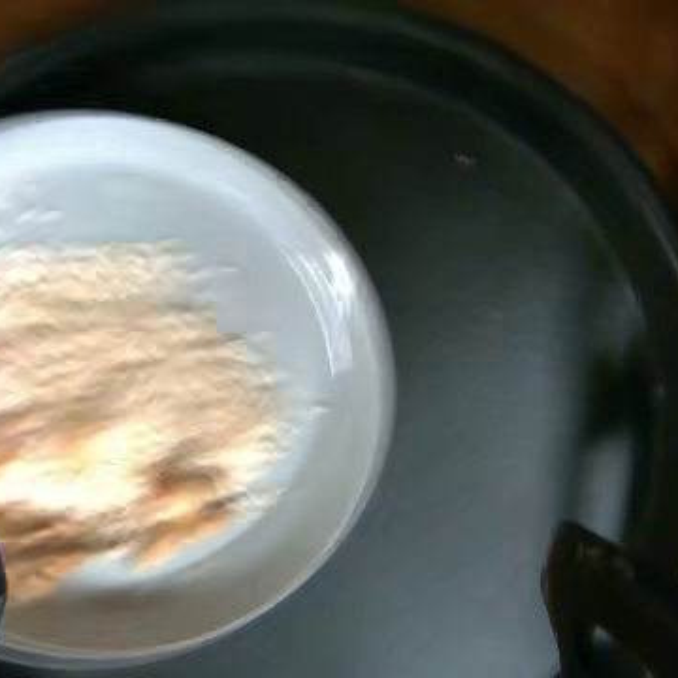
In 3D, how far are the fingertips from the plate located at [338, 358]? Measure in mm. roughly 131 mm
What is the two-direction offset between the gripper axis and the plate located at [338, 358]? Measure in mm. 22 mm to the right, 31 mm down
